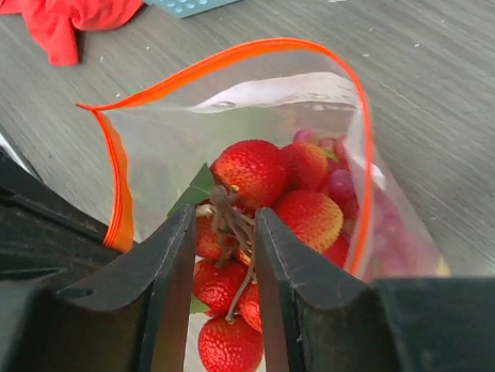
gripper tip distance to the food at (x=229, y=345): 4.3 inches.
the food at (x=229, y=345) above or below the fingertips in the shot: Below.
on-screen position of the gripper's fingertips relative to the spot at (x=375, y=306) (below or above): Above.
